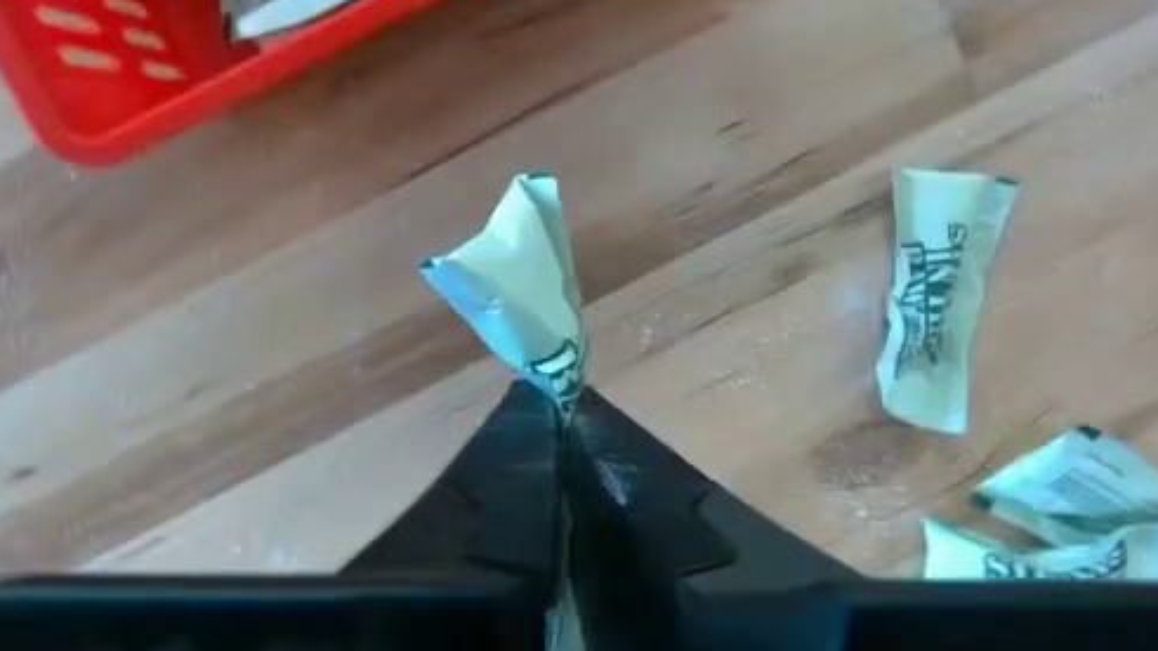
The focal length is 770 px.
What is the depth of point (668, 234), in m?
0.178
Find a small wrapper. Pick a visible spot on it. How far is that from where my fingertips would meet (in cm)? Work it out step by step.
Where the fingertips would meet: at (562, 426), depth: about 11.0 cm
Small wrapper: at (953, 206), depth: about 17.7 cm
Ahead = object depth - fingertip depth = 17.7 - 11.0 = 6.7 cm
Right of the fingertips: about 9.8 cm
Down from the fingertips: about -3.9 cm
Straight-line distance = sqrt(ahead^2 + right^2 + down^2) = sqrt(6.7^2 + 9.8^2 + (-3.9)^2) = 12.5 cm
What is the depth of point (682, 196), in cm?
17.8
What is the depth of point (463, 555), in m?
0.061
